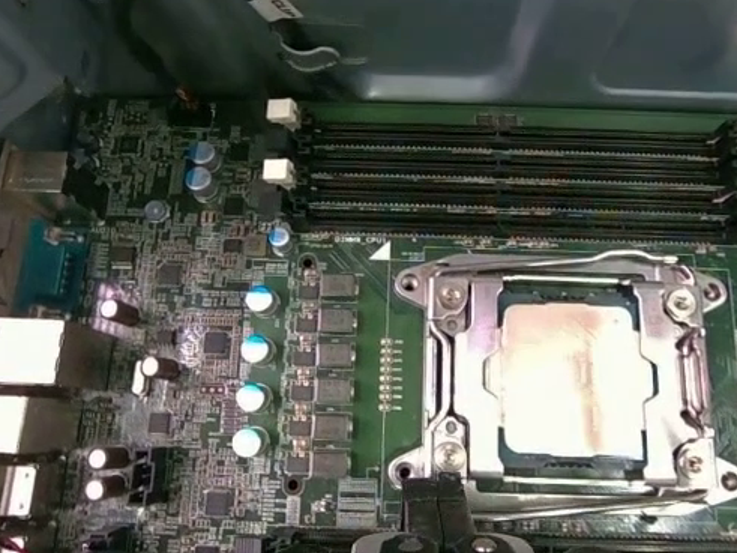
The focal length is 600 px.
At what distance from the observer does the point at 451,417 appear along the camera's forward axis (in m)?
0.172

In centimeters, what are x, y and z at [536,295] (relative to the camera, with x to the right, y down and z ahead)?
(5.1, 0.6, 17.8)

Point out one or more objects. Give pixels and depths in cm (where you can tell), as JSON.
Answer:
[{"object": "thin wire locking levers", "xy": [581, 510]}, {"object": "cpu cover", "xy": [479, 374], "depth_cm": 17.1}, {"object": "green circuit board", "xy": [356, 356], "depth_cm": 18.0}]

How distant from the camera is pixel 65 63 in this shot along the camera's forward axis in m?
0.152

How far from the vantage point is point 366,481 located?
0.171 meters

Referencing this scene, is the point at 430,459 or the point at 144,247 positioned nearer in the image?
the point at 430,459

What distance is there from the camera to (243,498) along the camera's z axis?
172 millimetres

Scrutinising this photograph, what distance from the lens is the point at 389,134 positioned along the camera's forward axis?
19.3cm

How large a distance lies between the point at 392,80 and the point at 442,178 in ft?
0.120

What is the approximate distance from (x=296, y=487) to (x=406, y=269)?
2.83 inches

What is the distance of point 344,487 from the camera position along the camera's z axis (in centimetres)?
17.1

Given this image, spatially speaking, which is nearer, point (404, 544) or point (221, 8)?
point (404, 544)

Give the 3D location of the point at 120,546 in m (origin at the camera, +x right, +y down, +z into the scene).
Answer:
(-0.068, 0.074, 0.165)

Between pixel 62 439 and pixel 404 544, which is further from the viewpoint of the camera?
pixel 62 439

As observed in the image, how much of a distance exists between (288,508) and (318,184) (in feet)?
0.319

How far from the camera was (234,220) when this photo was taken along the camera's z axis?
0.192m

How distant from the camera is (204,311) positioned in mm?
186

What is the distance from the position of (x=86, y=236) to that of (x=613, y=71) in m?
0.173
